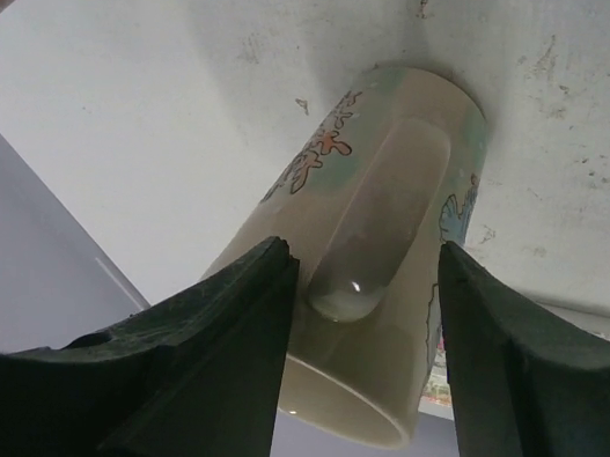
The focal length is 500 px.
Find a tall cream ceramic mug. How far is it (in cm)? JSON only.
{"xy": [369, 198], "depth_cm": 16.5}
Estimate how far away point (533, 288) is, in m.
0.332
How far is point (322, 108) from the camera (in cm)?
26.6
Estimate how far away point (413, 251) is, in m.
0.167
